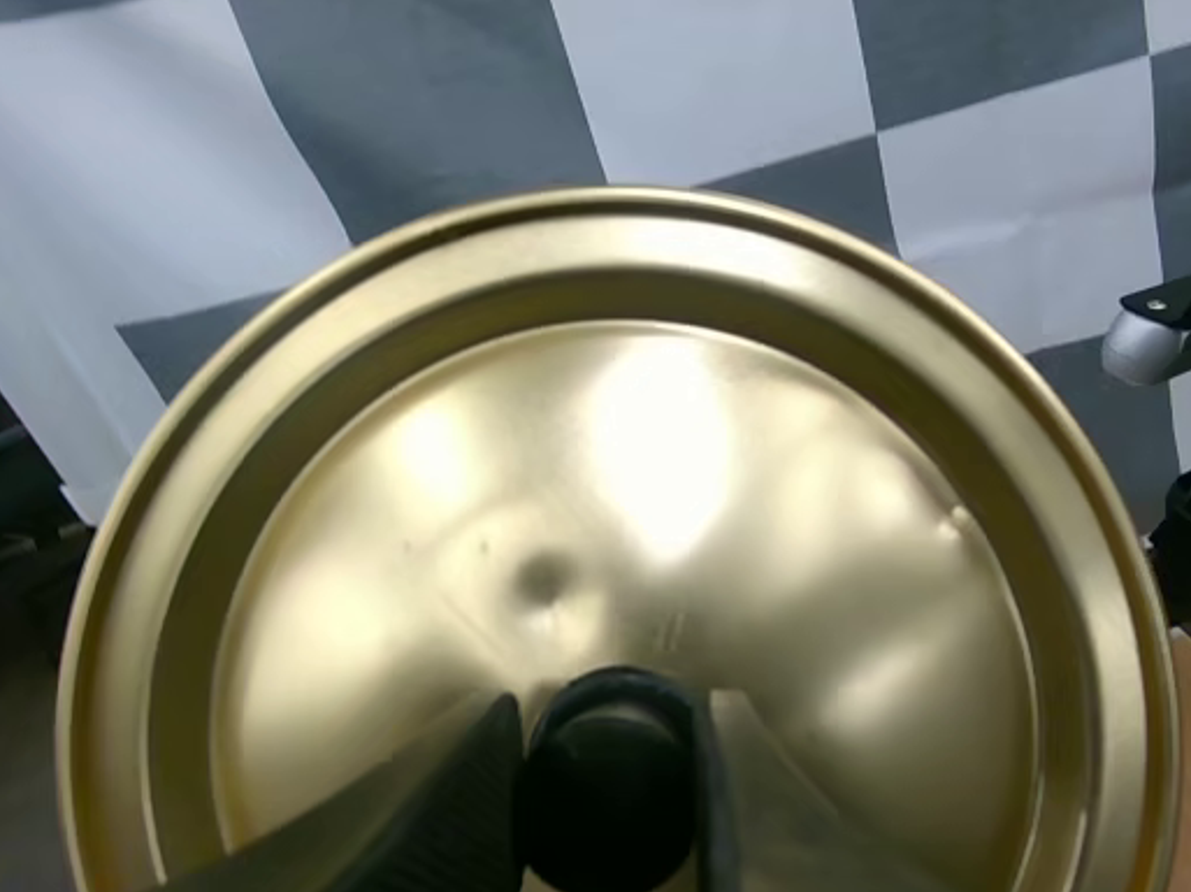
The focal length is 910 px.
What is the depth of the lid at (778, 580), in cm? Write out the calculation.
True size ≈ 16.7 cm
Edge pixels: (105, 525), (1158, 611)
Size in pixels = sqrt((1158 - 105)^2 + (611 - 525)^2) = 1057 px
Distance from the camera = focal length * true size / size in pixels = 910 * 16.7 / 1057 = 14.4 cm
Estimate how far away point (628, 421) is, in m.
0.150
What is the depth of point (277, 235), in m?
0.501
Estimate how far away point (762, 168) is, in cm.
51.9
